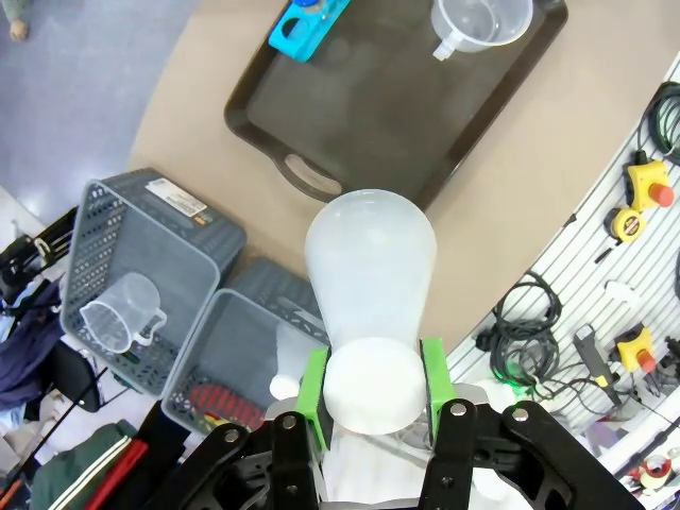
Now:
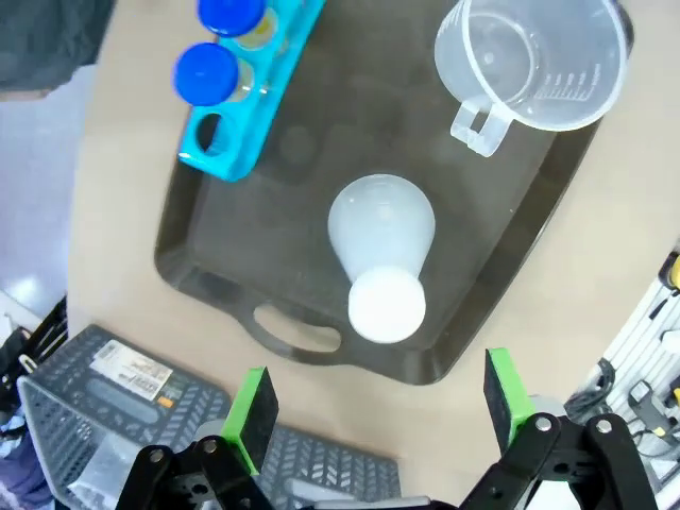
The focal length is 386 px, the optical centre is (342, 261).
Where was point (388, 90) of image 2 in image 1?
[399, 27]
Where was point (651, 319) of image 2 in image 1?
[596, 263]
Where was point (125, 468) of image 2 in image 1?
[137, 299]
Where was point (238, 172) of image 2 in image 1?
[302, 55]
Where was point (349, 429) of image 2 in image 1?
hidden
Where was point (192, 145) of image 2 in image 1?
[279, 31]
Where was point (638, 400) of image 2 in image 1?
[582, 338]
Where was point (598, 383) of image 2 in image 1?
[546, 314]
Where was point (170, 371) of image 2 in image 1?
[205, 206]
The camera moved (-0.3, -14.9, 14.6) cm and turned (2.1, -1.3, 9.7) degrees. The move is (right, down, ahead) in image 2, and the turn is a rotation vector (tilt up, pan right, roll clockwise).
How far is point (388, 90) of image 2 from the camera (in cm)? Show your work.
Match in image 1: (399, 27)
Lens distortion: too large to triangulate
Estimated depth ~ 26.9 cm
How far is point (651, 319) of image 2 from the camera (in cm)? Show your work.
Match in image 1: (596, 263)
Lens distortion: too large to triangulate
Estimated depth ~ 47.6 cm
